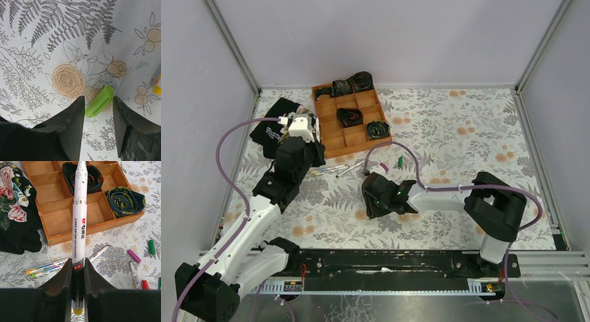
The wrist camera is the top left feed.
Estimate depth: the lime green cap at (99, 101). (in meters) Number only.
0.151
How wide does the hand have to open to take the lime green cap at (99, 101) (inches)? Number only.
0.6
